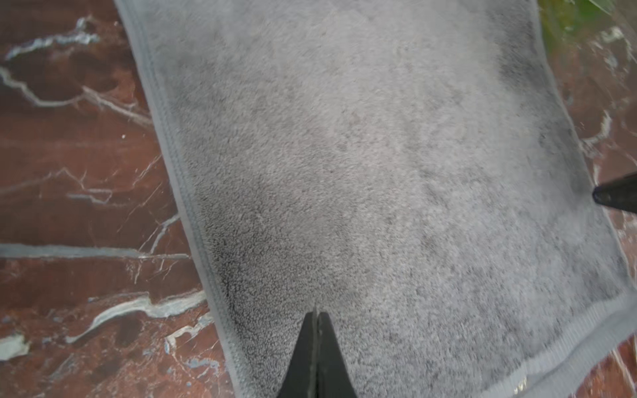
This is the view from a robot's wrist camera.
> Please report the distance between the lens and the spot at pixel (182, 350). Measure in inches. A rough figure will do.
6 inches
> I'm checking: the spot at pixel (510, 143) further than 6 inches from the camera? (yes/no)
Yes
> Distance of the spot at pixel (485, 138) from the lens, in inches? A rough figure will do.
9 inches
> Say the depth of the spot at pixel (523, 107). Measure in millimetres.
251 millimetres
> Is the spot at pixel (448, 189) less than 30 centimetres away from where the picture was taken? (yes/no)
Yes
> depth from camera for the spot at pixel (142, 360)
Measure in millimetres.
143 millimetres
